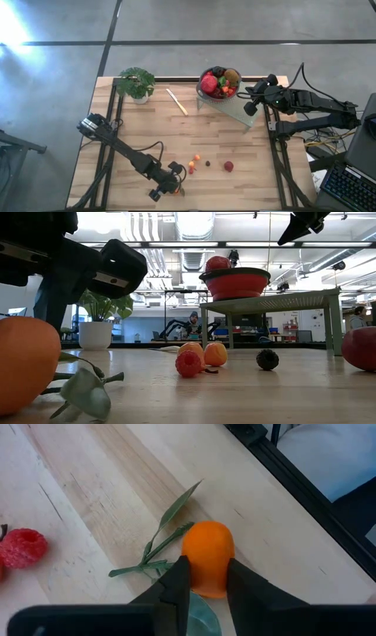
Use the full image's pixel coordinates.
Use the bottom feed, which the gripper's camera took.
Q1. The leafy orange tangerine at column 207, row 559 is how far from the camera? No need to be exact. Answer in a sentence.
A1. The leafy orange tangerine at column 207, row 559 lies at roughly 10 centimetres from the camera.

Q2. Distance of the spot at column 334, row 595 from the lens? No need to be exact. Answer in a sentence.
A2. The z-distance from the camera to the spot at column 334, row 595 is 13 centimetres.

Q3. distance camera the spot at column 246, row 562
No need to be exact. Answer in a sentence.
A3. Relative to the camera, the spot at column 246, row 562 sits at a depth of 14 centimetres.

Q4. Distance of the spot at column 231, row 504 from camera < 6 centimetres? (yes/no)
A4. No.

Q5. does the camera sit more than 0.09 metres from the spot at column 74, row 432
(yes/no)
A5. Yes.

